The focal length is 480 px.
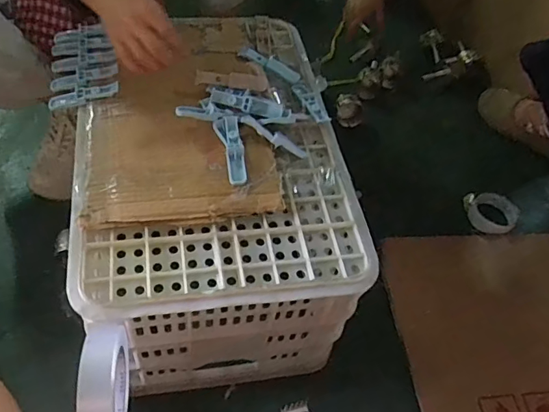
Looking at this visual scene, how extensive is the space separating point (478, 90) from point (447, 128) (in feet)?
0.606

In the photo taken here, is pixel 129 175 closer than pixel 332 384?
Yes

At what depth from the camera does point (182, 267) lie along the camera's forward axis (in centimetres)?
53.3

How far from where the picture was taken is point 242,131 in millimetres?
641

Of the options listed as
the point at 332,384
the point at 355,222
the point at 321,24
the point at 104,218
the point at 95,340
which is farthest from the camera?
the point at 321,24

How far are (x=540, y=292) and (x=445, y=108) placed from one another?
489mm

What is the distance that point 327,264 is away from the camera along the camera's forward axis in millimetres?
560

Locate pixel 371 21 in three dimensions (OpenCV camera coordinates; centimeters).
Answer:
(25.8, -49.4, 131.0)

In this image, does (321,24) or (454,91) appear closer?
(454,91)

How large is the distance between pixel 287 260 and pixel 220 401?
0.287m

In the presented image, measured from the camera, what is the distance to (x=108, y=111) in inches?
25.46

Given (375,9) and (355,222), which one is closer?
(355,222)

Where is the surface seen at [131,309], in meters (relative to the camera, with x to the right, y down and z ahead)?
(-0.148, 0.107, 0.494)

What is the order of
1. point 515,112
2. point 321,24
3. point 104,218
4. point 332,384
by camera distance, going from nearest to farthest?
point 104,218, point 332,384, point 515,112, point 321,24

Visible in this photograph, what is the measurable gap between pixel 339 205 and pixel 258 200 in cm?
10.7

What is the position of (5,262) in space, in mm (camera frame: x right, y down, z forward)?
(-463, 98, 807)

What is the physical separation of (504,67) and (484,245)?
64.0 centimetres

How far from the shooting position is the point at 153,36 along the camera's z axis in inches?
24.29

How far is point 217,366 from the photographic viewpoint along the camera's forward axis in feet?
2.309

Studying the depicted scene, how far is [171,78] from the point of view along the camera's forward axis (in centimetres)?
69.4

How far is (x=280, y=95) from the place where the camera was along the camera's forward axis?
0.738 meters

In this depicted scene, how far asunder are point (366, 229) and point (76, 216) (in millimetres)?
345

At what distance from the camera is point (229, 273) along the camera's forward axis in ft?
1.751
